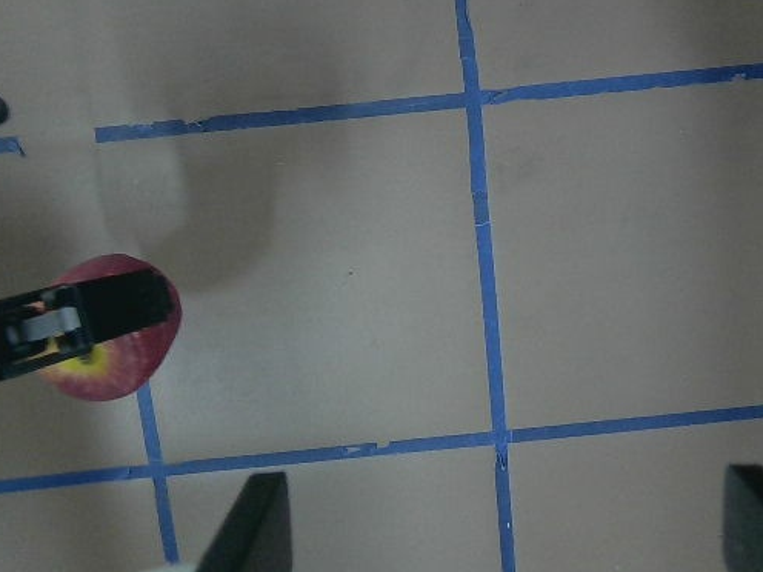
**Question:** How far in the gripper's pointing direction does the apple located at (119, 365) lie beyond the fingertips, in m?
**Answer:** 0.205 m in the pointing direction.

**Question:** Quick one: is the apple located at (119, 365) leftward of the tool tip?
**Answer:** yep

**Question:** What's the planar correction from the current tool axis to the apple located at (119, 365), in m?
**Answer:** Move the gripper 0.183 m left and 0.036 m down.

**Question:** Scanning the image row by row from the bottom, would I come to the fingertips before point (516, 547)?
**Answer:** Nope.

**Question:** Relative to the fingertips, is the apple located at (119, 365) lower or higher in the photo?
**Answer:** The apple located at (119, 365) is higher in the photo.

